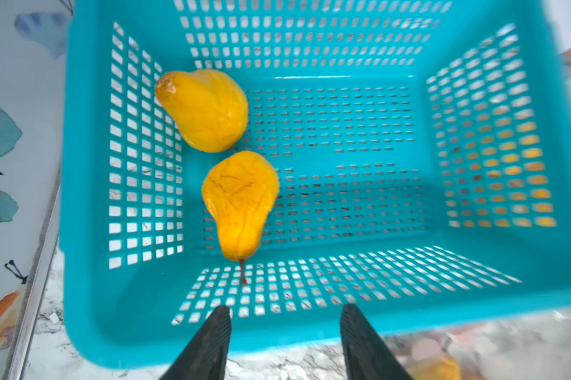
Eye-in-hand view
Quick question: if the gripper goes left, does it move away from the stemless pear located at 204,112? Nope.
Which sideways move, left or right, gets the gripper away from the teal basket located at 81,197? Right.
Moving the stemmed pear located at 241,197 horizontally to reach the teal basket located at 81,197: right or left? Left.
The stemmed pear located at 241,197 is where the teal basket located at 81,197 needs to go. Does it have to move closer to the camera or farther from the camera? Farther.
If the stemless pear located at 204,112 were slid to the teal basket located at 81,197, which way would it move in the image, down or up? Down.
